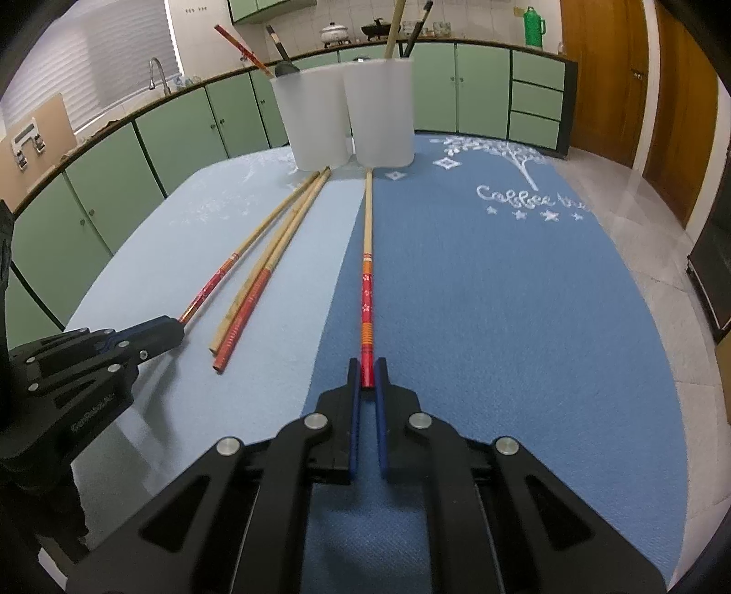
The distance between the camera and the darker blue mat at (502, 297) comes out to fifteen centimetres.
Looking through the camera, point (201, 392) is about thirteen centimetres away.
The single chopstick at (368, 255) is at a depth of eighteen centimetres.
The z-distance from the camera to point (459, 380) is twelve centimetres.
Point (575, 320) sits thirteen centimetres from the camera.
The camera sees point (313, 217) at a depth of twenty-three centimetres.
